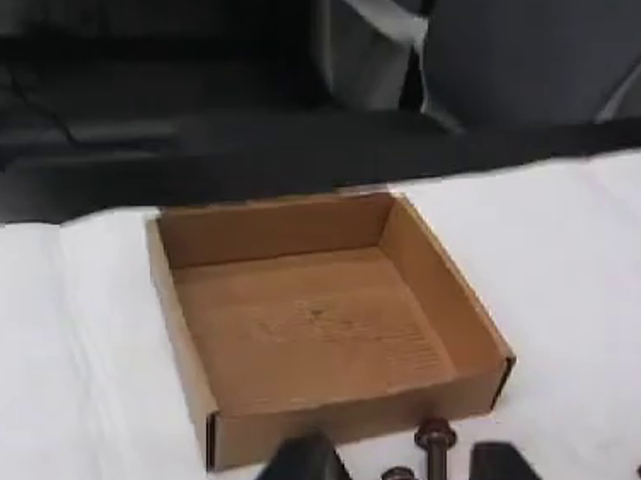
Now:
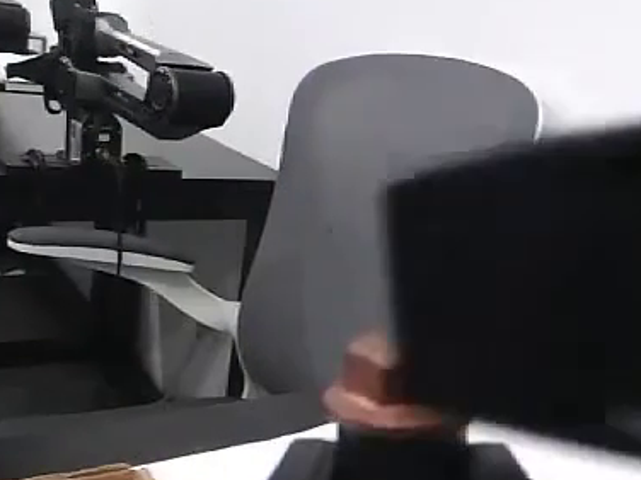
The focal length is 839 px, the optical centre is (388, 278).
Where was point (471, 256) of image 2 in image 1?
moved
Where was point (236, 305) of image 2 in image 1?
[424, 22]
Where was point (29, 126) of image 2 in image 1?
out of view
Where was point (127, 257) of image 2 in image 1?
out of view
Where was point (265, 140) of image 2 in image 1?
out of view
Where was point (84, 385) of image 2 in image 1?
[260, 84]
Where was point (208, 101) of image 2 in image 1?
out of view
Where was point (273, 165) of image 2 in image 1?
out of view
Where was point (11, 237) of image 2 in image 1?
out of view
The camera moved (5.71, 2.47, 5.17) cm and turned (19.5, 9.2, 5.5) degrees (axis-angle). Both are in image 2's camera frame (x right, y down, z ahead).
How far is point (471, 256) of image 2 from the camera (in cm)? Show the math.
Match in image 1: it moved, so can't triangulate
Estimated depth ≈ 6.9 cm
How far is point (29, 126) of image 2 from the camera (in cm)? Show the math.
Match in image 1: out of view, so can't triangulate
Estimated depth ≈ 156.8 cm
